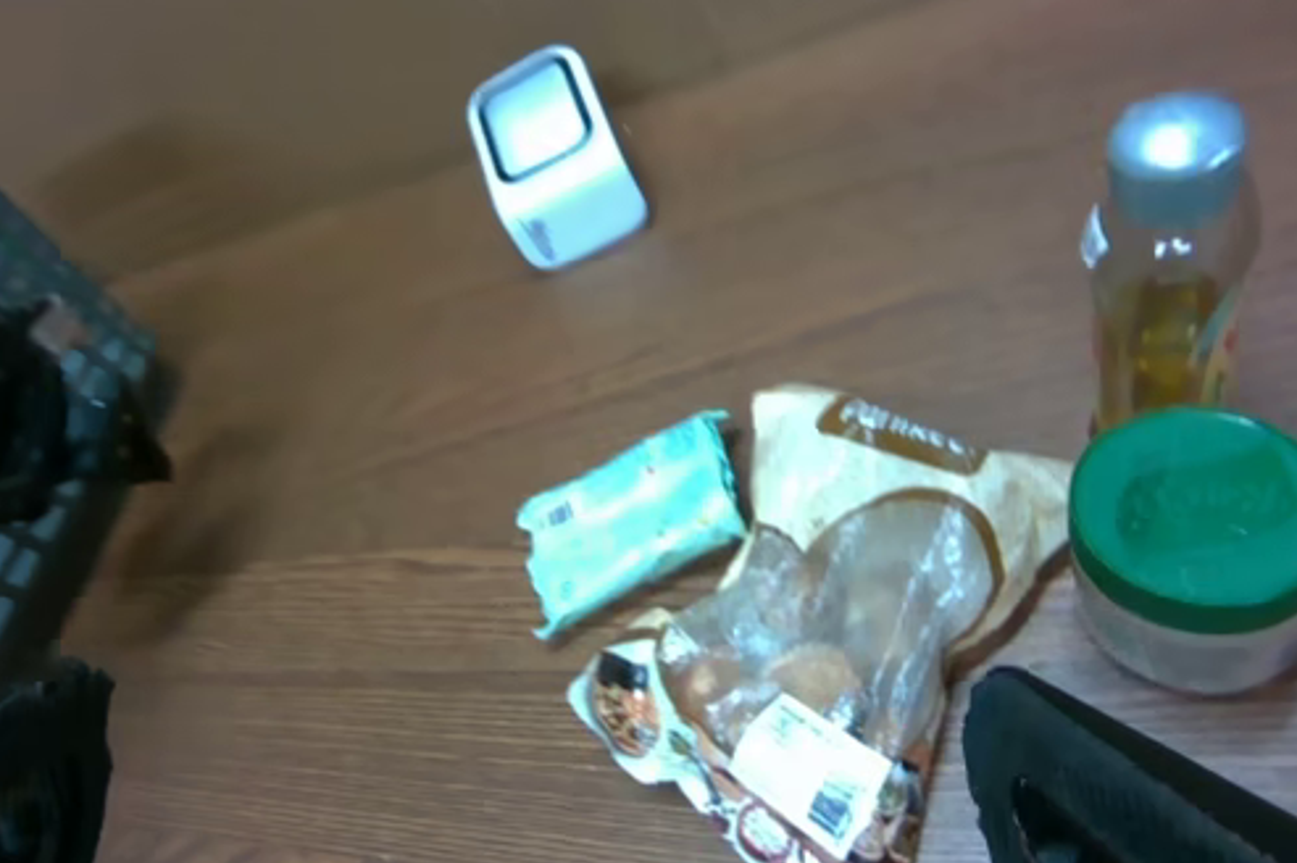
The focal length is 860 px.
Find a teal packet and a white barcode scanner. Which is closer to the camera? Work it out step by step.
Teal packet: at (645, 514), depth: about 41.0 cm
White barcode scanner: at (569, 198), depth: about 54.5 cm
Depths: 41.0 < 54.5
Closer to the camera: teal packet
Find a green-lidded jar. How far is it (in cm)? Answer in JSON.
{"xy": [1206, 503], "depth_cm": 24.7}
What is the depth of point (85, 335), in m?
0.664
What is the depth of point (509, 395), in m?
0.541
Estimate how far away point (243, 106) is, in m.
0.748
